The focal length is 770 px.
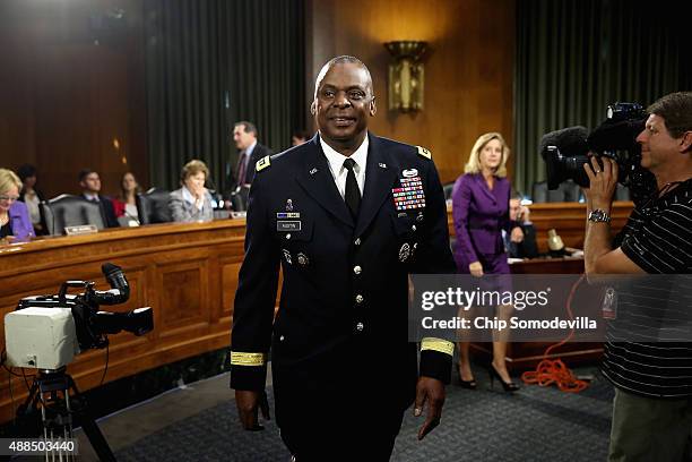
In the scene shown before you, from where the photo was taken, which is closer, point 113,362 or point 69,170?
point 113,362

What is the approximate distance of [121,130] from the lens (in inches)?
316

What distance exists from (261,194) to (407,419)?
7.09 ft

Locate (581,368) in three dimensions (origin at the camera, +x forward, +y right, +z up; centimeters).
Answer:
(457, 140, -82)

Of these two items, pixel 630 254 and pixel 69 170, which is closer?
pixel 630 254

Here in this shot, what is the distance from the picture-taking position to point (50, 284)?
11.6 feet

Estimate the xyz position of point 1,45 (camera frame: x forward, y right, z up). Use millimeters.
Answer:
(7359, -3287, 1765)

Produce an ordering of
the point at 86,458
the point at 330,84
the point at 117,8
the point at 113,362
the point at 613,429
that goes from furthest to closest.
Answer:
the point at 117,8 → the point at 113,362 → the point at 86,458 → the point at 613,429 → the point at 330,84

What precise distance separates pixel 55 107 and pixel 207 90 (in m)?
1.53

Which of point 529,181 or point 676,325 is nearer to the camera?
point 676,325

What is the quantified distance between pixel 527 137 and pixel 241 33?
133 inches

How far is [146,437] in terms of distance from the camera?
11.6ft

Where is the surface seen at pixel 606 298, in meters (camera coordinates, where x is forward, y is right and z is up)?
(2.09, 0.71, -0.18)

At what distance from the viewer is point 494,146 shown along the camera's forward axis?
13.3 ft

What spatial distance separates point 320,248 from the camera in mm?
1745

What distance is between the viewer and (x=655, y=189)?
201 cm

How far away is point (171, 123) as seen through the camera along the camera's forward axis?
788 cm

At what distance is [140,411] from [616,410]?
2.61 metres

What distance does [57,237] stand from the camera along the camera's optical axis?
375cm

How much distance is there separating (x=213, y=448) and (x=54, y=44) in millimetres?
5628

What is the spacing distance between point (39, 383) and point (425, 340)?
130cm

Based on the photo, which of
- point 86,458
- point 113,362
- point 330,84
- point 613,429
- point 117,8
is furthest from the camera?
point 117,8

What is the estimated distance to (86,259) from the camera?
375 cm
